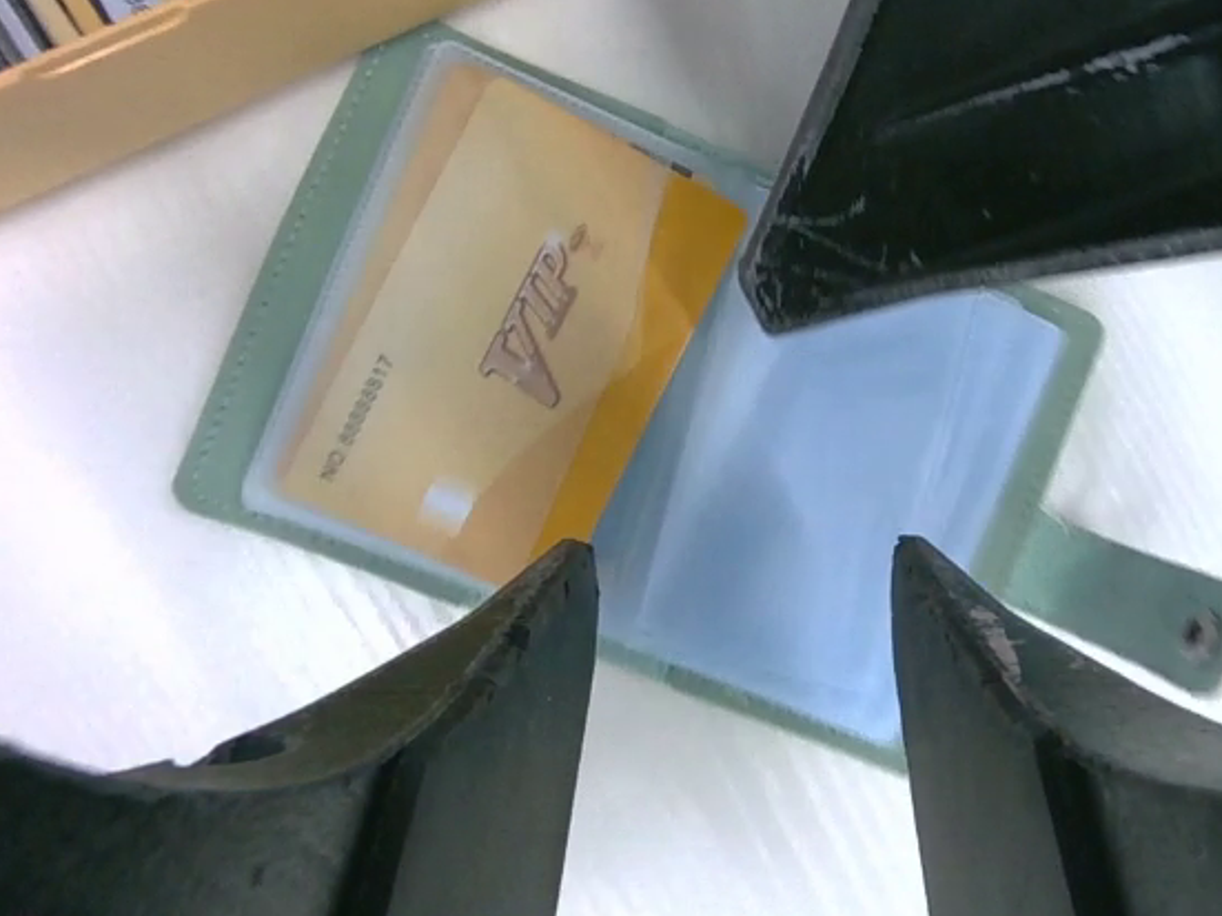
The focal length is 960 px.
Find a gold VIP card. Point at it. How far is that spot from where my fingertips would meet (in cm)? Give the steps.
Where the fingertips would meet: pixel (741, 562), depth ≈ 14.9 cm
Gold VIP card: pixel (540, 245), depth ≈ 17.9 cm
Forward = object depth - fingertip depth = 17.9 - 14.9 = 3.0 cm
Right of the fingertips ≈ -3.8 cm
Down from the fingertips ≈ -5.5 cm
Distance = √(forward² + right² + down²) = √(3.0² + (-3.8)² + (-5.5)²) = 7.3 cm
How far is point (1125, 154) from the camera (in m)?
0.112
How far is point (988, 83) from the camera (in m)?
0.116
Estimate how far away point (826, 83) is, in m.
0.124
